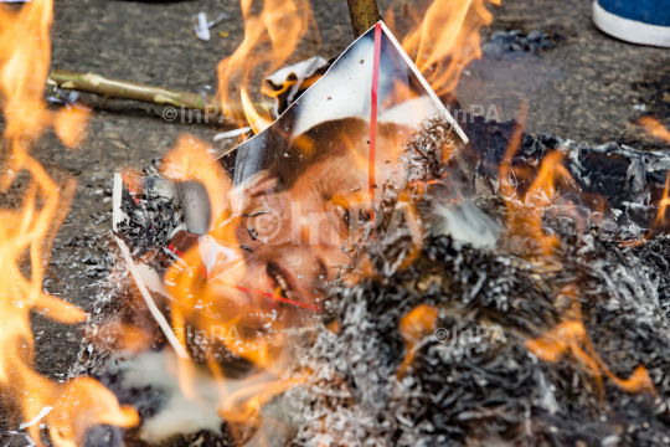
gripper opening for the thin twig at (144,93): 21 mm
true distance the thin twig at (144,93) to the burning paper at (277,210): 436 mm
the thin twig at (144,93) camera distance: 966 mm
